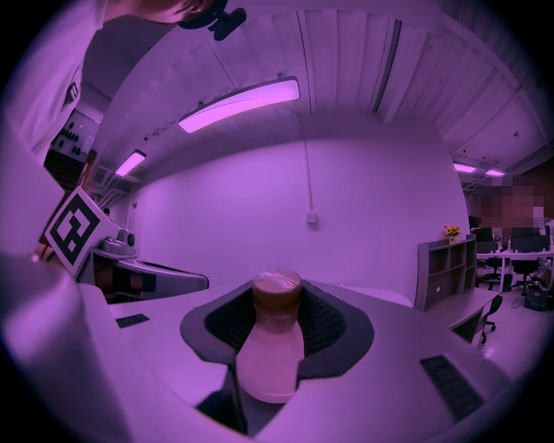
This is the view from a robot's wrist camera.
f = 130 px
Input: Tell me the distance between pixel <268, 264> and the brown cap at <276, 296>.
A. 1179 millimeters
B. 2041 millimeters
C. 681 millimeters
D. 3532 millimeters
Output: A. 1179 millimeters
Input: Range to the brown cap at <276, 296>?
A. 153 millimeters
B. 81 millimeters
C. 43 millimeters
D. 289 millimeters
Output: B. 81 millimeters
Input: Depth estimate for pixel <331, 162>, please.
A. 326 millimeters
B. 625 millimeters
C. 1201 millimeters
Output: C. 1201 millimeters
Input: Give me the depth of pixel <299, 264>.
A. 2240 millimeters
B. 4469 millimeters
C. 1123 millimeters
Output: C. 1123 millimeters
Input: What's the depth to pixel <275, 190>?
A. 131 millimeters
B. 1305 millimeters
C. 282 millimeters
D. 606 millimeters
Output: B. 1305 millimeters
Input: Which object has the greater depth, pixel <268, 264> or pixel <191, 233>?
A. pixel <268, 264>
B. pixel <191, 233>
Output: B. pixel <191, 233>
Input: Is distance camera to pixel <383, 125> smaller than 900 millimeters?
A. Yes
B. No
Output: B. No
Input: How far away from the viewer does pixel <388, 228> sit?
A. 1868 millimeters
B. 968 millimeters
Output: B. 968 millimeters
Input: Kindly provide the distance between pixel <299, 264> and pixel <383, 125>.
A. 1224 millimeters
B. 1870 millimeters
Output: B. 1870 millimeters
